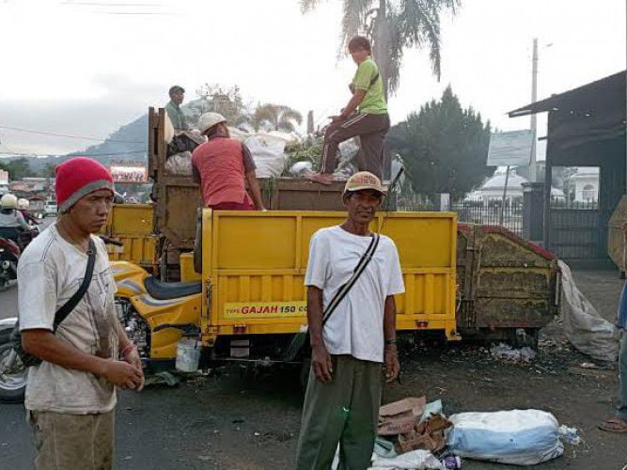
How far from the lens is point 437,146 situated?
3684 cm

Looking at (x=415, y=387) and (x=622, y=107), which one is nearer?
(x=415, y=387)

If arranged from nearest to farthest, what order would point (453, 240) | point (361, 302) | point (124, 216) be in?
point (361, 302)
point (453, 240)
point (124, 216)

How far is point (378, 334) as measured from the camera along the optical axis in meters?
3.06

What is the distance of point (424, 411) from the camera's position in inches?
178

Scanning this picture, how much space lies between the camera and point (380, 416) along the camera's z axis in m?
4.50

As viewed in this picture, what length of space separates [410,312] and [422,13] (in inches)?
688

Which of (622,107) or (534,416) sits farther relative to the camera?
(622,107)

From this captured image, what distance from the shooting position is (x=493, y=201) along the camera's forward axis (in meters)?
20.4

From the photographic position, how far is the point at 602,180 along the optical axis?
16.1m

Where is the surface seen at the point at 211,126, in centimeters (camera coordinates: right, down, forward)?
(-93, -99, 557)

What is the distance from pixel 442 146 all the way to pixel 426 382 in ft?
107

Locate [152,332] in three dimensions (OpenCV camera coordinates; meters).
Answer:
(-1.32, 0.80, 5.01)

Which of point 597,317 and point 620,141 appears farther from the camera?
point 620,141

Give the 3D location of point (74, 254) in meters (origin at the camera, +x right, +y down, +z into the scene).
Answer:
(-0.85, 0.07, 2.18)

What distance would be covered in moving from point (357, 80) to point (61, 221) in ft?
14.4

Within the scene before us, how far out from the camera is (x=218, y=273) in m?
4.74

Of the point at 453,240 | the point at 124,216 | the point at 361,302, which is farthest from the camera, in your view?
the point at 124,216

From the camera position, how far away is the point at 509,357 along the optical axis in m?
6.66

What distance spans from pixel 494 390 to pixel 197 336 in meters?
2.76

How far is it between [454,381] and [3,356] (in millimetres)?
4092

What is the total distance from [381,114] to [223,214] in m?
2.34

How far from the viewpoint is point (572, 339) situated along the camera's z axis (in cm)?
698
